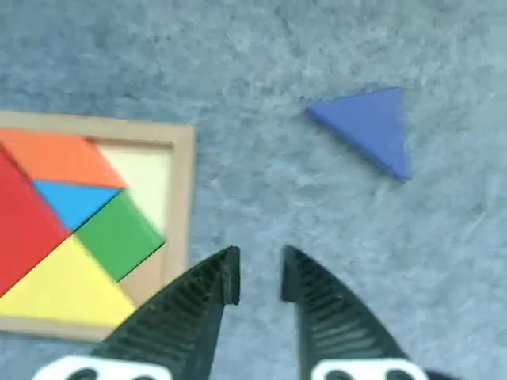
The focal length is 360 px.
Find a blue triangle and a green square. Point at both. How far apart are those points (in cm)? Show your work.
Blue triangle: pixel (74, 202), depth ≈ 19.2 cm
Green square: pixel (119, 235), depth ≈ 19.4 cm
Difference in the image plane ≈ 2.9 cm
Depth difference = 19.4 - 19.2 = 0.2 cm
Total distance = √(difference in the image plane² + depth difference²) = √(2.9² + 0.2²) = 2.9 cm
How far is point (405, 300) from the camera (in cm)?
20.1
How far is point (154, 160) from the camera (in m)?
0.197
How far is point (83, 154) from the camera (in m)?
0.189
